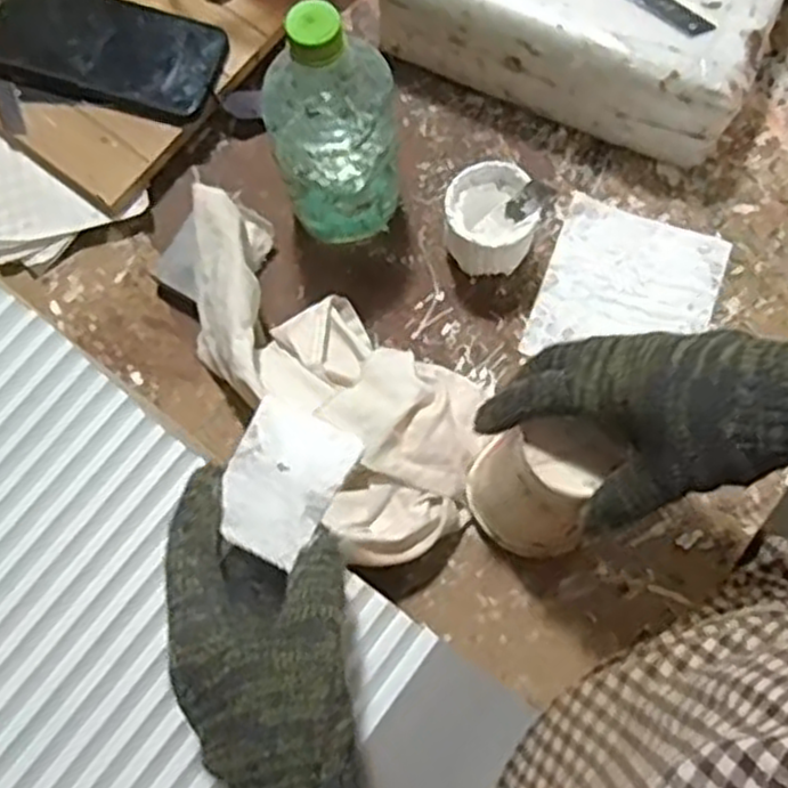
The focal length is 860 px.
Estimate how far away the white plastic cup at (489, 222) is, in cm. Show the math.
Edges: (490, 160), (490, 276)
True span ≈ 8.2 cm
Span in the image = 276 - 160 = 116 px
Depth = focal length * true span / span in the image = 860 * 8.2 / 116 = 60.8 cm
